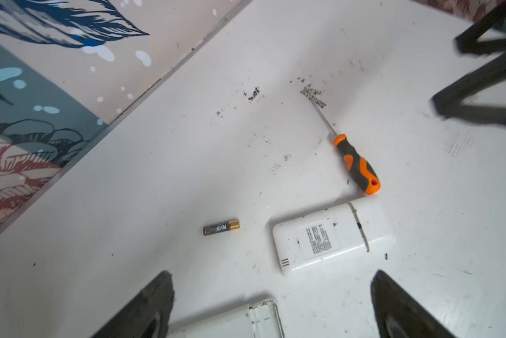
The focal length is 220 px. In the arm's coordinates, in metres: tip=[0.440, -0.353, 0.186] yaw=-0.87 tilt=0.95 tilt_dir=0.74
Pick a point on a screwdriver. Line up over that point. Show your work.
Screwdriver: at (362, 172)
Going straight down, the gripper lands at: (276, 279)
Offset right in the image ≈ 0.106 m
Offset up in the image ≈ 0.106 m
Image right, in the arm's axes = (cos(yaw), sin(yaw)) = (cos(-0.87), sin(-0.87)) = (0.645, -0.764)
Image up, in the arm's axes = (-sin(yaw), cos(yaw)) = (0.764, 0.645)
Move = offset right * image right + offset up * image up = 0.106 * (0.645, -0.764) + 0.106 * (0.764, 0.645) = (0.149, -0.013) m
New position = tip + move = (0.440, -0.353) + (0.149, -0.013) = (0.589, -0.366) m
Length of the move = sqrt(0.149^2 + (-0.013)^2) = 0.150 m
Lined up before the move (within 0.02 m)? 0.150 >= 0.02, so no
